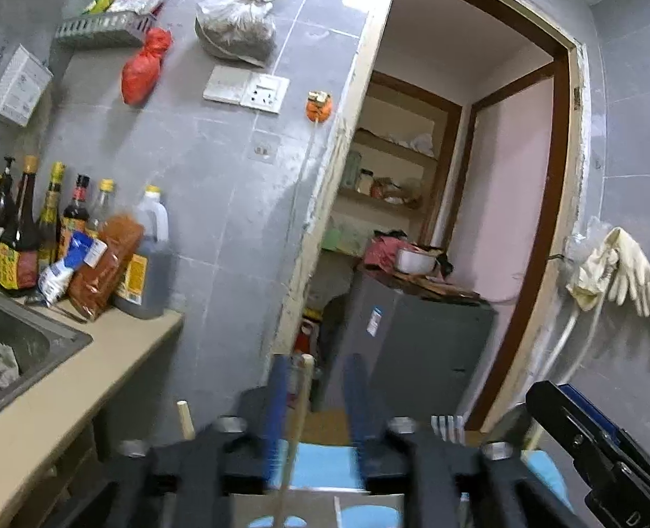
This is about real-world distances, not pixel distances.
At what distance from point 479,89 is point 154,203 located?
2.050m

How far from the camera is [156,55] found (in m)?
0.504

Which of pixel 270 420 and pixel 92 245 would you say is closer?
pixel 270 420

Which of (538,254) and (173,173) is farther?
(538,254)

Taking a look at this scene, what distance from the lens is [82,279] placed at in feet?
1.499

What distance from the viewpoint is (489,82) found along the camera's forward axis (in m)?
1.571

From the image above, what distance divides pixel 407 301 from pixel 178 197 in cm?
79.7

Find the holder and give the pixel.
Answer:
(260, 519)

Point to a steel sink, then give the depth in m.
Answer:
(52, 343), 0.331 m

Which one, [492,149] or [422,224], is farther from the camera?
[422,224]

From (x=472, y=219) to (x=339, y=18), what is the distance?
4.304 ft

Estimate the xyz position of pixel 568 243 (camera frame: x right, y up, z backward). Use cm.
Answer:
(68.0, 6.8, -70.0)

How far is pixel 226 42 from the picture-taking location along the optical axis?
0.501 metres

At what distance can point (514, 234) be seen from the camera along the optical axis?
3.943ft

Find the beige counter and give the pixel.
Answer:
(114, 359)

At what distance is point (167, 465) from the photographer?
0.063 meters

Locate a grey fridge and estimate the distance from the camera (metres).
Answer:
(416, 343), 1.101 metres

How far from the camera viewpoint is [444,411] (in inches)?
46.97

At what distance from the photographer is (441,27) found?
1373 mm

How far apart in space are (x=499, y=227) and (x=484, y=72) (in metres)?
1.159

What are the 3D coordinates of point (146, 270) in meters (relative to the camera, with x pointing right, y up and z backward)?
(-0.326, -0.008, -0.519)

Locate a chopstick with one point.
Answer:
[299,431]
